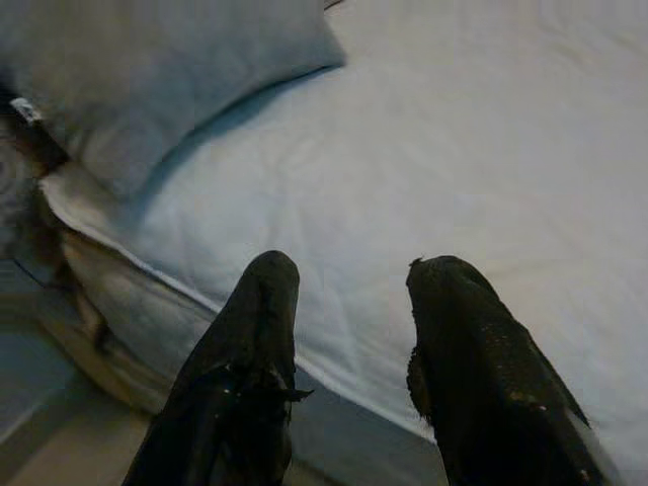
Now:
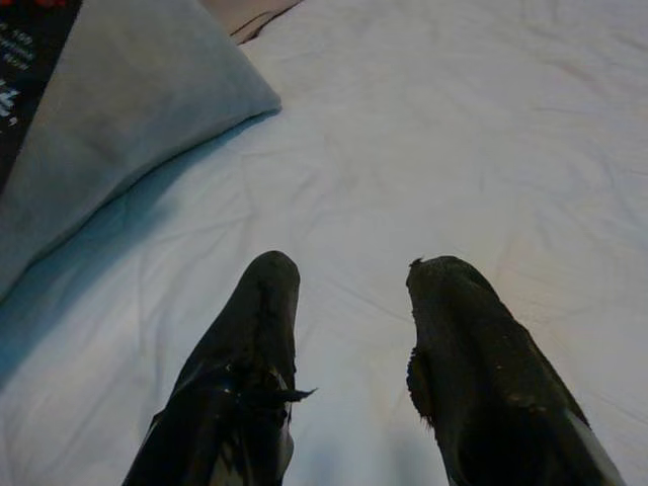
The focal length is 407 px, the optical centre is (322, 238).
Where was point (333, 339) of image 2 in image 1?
[395, 177]
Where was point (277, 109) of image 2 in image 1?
[344, 63]
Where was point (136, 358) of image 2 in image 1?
[273, 180]
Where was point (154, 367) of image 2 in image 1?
[285, 184]
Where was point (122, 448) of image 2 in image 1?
[272, 217]
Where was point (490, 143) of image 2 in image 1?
[499, 92]
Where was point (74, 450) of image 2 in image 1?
[244, 217]
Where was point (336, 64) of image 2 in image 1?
[387, 39]
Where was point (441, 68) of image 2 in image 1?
[467, 46]
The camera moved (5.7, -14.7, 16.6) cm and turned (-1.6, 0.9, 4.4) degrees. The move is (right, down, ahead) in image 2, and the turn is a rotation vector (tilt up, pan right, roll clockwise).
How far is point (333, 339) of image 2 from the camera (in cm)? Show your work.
Match in image 1: (395, 177)
Lens distortion: small
Without the rotation = (395, 177) rotated by (1.6, -0.9, -4.4) degrees = (383, 160)
Parallax in y = 160 − 339 = -179 px
Pixels from centre = 160 − 238 = -78 px
Depth = (focal length × move down − pixels from centre × move ahead) / parallax = (407 × (-14.7) − (-78) × 16.6) / (-179) = (-5982.9 − (-1294.8)) / (-179) = -4688.1 / (-179) = 26.2 cm
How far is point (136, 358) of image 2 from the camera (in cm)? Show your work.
Match in image 1: (273, 180)
Lens distortion: small
Without the rotation = (273, 180) rotated by (1.6, -0.9, -4.4) degrees = (262, 172)
Parallax in y = 172 − 358 = -186 px
Pixels from centre = 172 − 238 = -66 px
Depth = (focal length × move down − pixels from centre × move ahead) / parallax = (407 × (-14.7) − (-66) × 16.6) / (-186) = (-5982.9 − (-1095.6)) / (-186) = -4887.3 / (-186) = 26.3 cm
